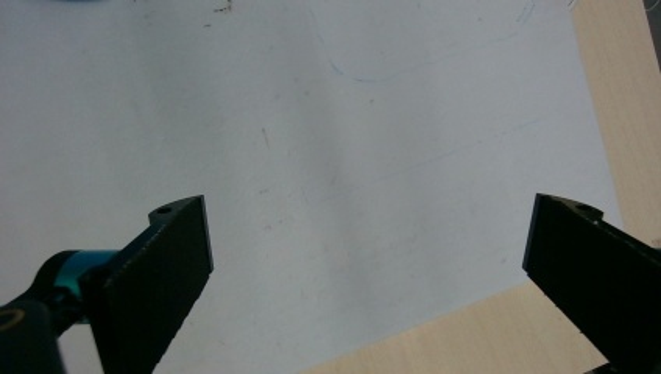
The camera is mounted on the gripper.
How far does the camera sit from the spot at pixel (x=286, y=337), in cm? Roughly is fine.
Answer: Approximately 26 centimetres.
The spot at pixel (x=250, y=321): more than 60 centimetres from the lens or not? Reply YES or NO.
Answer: NO
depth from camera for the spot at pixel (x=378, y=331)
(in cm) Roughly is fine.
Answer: Roughly 27 centimetres.
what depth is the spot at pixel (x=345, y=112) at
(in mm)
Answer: Looks like 258 millimetres.
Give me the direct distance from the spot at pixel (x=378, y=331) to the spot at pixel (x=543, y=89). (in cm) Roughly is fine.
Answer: Around 24 centimetres.
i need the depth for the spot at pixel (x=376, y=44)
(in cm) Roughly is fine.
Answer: The camera is 26 centimetres from the spot at pixel (x=376, y=44).
